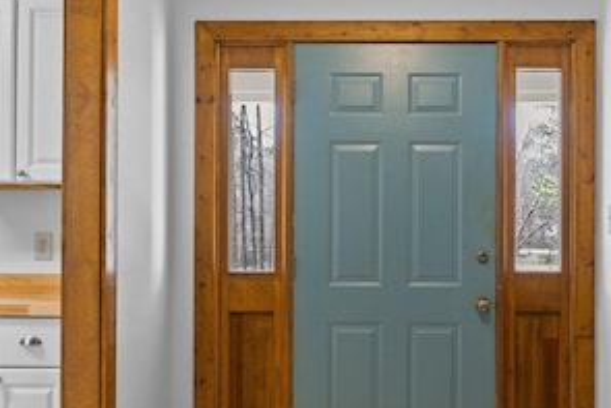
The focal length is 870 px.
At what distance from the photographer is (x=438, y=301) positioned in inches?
159

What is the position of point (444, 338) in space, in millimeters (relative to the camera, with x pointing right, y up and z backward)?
(656, -635, -4045)

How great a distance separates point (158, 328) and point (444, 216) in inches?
55.1

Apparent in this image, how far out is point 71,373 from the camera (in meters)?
3.13

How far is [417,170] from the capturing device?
409cm

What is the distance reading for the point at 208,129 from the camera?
13.7ft

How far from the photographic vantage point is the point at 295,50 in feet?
13.7

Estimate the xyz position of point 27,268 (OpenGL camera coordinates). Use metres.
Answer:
(-1.25, -0.30, -4.10)

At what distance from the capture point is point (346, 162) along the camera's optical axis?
4126mm

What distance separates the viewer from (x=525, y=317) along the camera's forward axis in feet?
13.2

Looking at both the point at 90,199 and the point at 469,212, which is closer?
the point at 90,199

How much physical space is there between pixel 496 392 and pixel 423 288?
1.95ft

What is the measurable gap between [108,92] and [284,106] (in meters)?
1.11

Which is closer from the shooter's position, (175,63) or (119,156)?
(119,156)

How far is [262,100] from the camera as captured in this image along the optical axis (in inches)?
166

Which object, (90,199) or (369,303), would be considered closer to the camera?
(90,199)

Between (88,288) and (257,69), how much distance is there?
5.04ft

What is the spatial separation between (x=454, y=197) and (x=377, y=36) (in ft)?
2.76

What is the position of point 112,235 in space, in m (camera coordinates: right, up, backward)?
(-0.70, -0.12, -3.28)

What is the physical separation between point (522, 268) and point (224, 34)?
179cm

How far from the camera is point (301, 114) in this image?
13.6 ft
